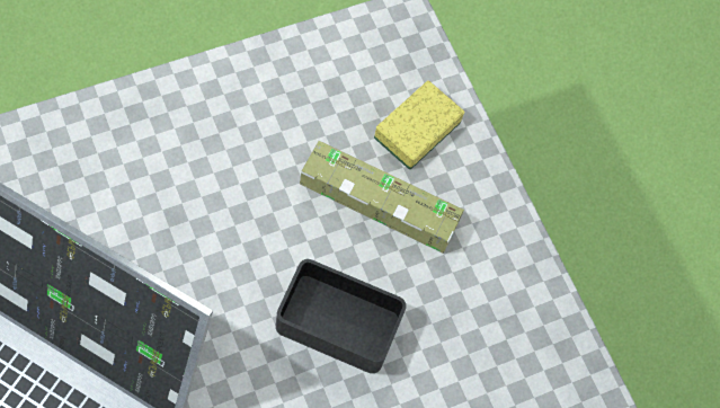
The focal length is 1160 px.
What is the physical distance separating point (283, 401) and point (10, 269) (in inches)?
13.20

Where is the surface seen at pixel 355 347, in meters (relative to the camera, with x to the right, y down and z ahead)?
(-0.005, 0.166, 1.349)

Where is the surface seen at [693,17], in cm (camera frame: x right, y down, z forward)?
(68.0, -38.0, 238.4)

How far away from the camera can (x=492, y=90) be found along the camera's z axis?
2.27m

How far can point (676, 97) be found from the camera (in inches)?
90.66

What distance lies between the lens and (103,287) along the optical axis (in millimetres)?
1177

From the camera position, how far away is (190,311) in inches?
44.52

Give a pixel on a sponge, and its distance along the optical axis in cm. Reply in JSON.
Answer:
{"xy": [418, 124], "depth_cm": 144.3}

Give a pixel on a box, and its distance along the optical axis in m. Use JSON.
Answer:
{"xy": [381, 196], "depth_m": 1.389}

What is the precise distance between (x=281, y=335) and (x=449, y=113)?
0.35 m

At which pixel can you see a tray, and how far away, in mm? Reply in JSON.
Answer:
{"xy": [339, 316], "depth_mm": 1362}

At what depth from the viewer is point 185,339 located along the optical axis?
1166 mm

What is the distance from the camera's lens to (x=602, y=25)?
2355 mm

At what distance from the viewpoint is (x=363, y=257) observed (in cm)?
139.8

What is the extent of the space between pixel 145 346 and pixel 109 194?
0.26 m

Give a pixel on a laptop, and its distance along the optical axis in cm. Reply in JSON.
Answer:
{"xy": [19, 338], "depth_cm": 130.5}

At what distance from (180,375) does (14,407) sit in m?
0.21

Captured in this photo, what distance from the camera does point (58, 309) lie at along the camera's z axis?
49.01 inches
